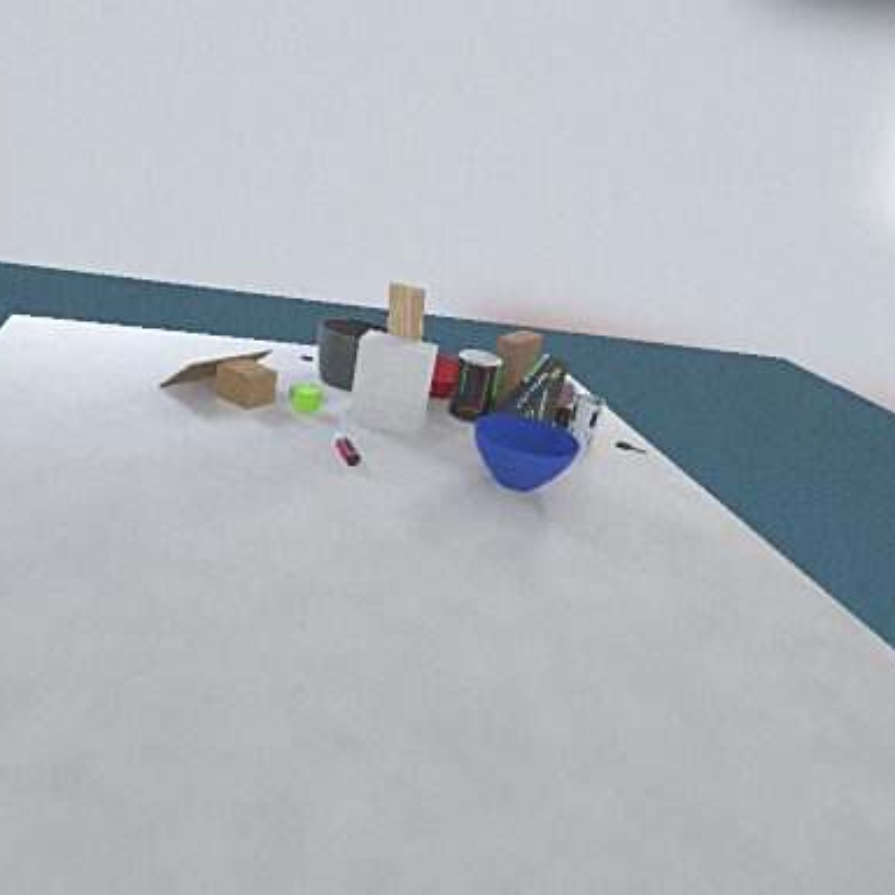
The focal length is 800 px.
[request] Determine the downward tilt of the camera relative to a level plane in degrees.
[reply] 22
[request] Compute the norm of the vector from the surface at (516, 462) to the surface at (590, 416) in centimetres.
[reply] 31
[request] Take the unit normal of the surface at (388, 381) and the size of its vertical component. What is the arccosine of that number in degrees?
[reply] 90
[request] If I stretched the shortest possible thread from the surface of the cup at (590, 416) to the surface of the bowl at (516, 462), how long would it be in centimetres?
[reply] 16
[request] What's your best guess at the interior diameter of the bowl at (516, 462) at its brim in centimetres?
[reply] 15
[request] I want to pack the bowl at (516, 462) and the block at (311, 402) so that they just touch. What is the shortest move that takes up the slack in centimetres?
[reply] 27
